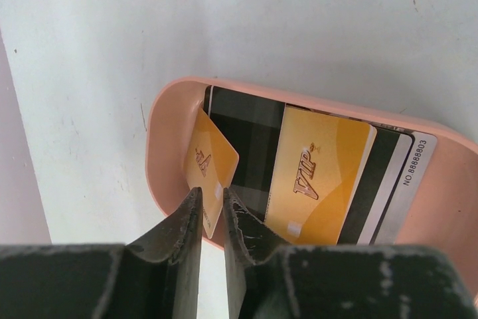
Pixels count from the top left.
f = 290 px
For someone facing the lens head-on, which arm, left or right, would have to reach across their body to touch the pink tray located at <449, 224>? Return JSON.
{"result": "right"}

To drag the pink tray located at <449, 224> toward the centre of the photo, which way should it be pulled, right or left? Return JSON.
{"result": "left"}

